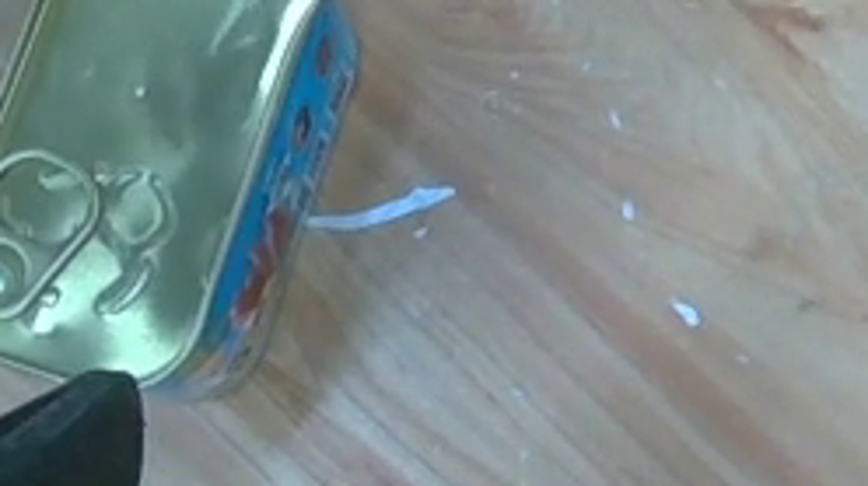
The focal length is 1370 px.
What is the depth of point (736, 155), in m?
0.304
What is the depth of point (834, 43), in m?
0.309
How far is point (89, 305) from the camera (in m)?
0.250
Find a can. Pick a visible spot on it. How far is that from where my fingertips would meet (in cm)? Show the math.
Where the fingertips would meet: at (511, 415), depth ≈ 14.9 cm
Can: at (180, 78), depth ≈ 26.0 cm
Forward = object depth − fingertip depth = 26.0 − 14.9 = 11.1 cm
Right of the fingertips ≈ -6.8 cm
Down from the fingertips ≈ -5.0 cm
Total distance = √(forward² + right² + down²) = √(11.1² + (-6.8)² + (-5.0)²) = 13.9 cm
